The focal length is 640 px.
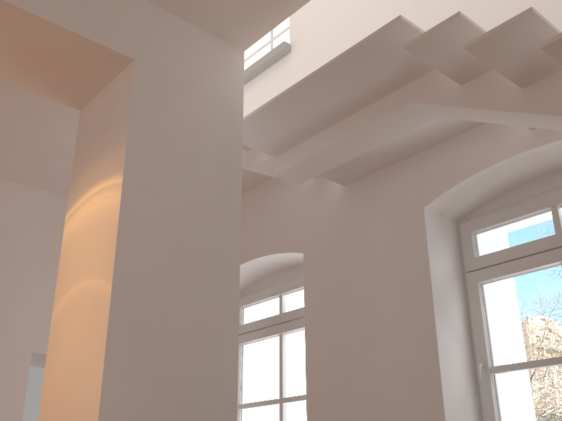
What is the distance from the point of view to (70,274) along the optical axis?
3160 millimetres

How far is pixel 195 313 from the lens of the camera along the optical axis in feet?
9.93

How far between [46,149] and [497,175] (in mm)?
3284

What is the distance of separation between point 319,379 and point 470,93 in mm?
2194

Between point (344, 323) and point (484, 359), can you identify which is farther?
point (344, 323)

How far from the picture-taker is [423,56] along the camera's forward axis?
3006 mm

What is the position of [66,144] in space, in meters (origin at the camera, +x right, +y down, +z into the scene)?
(-1.63, -0.50, 4.85)

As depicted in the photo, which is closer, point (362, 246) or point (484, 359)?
point (484, 359)

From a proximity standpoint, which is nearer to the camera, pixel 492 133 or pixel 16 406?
pixel 492 133

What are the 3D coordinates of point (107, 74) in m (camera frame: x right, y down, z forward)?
(-0.91, -0.71, 3.37)

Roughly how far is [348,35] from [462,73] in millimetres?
2131

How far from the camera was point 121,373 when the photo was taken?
2.68 meters

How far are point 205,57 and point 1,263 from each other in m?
2.71

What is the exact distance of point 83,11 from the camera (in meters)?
3.13

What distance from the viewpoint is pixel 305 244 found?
484 centimetres

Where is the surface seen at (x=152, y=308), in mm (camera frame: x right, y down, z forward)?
(-577, 443, 2881)

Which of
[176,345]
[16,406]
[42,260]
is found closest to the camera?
[176,345]

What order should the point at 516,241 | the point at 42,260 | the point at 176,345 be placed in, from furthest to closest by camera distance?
the point at 516,241, the point at 42,260, the point at 176,345

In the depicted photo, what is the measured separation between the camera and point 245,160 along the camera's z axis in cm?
453

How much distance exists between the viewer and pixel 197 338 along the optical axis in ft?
9.82

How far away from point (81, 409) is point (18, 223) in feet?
10.0

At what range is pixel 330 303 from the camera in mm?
4476

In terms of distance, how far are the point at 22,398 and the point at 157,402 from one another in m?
2.70
